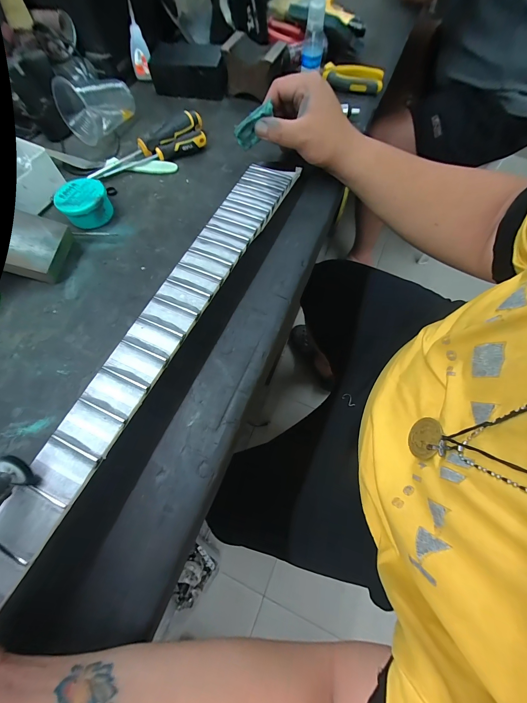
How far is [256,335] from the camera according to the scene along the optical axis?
0.297 metres

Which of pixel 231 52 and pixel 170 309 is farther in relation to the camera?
pixel 231 52

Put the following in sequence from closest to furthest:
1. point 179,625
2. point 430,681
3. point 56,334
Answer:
point 430,681 < point 56,334 < point 179,625

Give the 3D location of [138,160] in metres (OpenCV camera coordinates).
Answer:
(-0.191, -0.293, 0.404)

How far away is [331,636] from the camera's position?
2.433 feet

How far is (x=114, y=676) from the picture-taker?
165 millimetres

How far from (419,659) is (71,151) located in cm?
71.4

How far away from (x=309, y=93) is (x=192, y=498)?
468 millimetres

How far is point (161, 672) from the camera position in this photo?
175 mm

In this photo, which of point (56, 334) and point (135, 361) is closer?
point (135, 361)

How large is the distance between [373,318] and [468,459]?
0.339 metres

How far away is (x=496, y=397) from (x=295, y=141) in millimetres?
363

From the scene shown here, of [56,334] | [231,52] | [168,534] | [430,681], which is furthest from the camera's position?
[231,52]

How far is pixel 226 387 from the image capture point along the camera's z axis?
0.907ft

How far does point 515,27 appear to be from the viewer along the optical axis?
63.2 cm

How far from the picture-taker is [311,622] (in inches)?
29.99

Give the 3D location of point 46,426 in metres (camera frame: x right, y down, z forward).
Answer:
(-0.216, 0.075, 0.258)

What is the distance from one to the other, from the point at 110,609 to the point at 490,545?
0.929 ft

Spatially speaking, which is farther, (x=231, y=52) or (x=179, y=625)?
(x=179, y=625)

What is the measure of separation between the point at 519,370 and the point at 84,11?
0.746 m

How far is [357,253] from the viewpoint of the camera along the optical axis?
1113 mm

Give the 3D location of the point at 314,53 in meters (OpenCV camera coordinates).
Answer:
(0.075, -0.441, 0.395)

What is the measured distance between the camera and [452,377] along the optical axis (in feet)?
0.896
